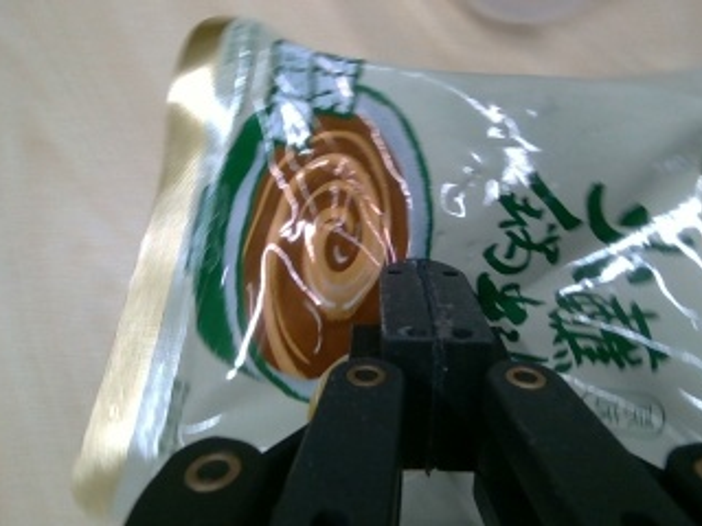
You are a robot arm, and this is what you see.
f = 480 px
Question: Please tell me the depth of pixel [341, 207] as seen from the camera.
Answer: about 10.1cm

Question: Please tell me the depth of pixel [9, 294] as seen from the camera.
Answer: about 12.5cm

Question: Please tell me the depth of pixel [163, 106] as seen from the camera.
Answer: about 13.8cm

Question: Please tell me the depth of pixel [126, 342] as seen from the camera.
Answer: about 9.7cm

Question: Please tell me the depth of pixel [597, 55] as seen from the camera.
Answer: about 12.9cm

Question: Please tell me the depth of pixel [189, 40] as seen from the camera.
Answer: about 14.0cm

